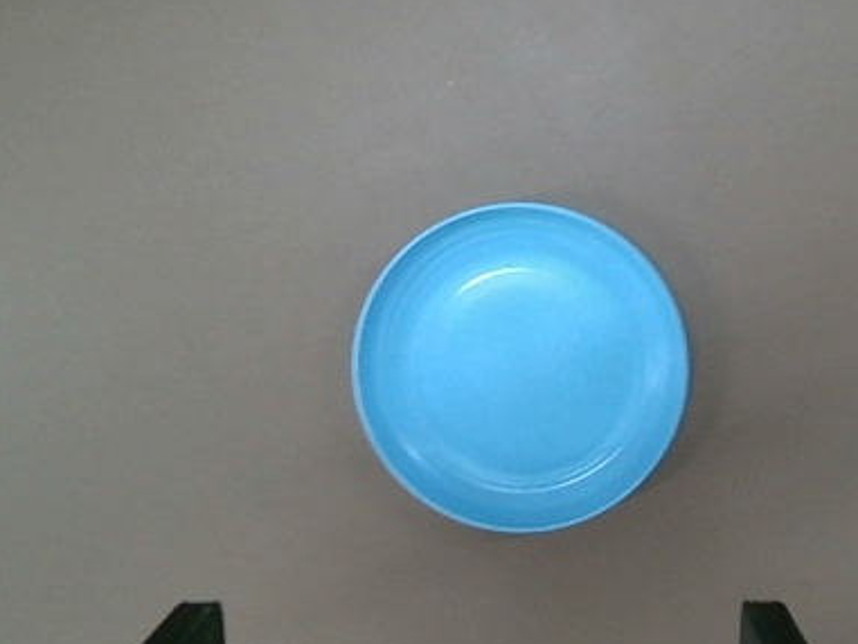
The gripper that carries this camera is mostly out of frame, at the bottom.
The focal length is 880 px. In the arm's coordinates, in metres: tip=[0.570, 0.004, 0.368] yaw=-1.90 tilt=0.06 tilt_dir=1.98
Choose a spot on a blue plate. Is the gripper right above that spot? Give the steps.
Blue plate: pixel (521, 352)
Spot straight below the gripper: (550, 314)
Offset right in the image ≈ -0.018 m
Offset up in the image ≈ -0.023 m
Image right, in the arm's axes = (cos(yaw), sin(yaw)) = (cos(-1.90), sin(-1.90)) = (-0.323, -0.946)
Image up, in the arm's axes = (-sin(yaw), cos(yaw)) = (0.946, -0.323)
Move = offset right × image right + offset up × image up = -0.018 × (-0.323, -0.946) + (-0.023) × (0.946, -0.323) = (-0.016, 0.024) m
Goal = tip + move = (0.570, 0.004) + (-0.016, 0.024) = (0.554, 0.028) m
Length of the move = √((-0.016)² + 0.024²) = 0.029 m
Lined up (within 0.02 m)? 0.029 ≥ 0.02, so no
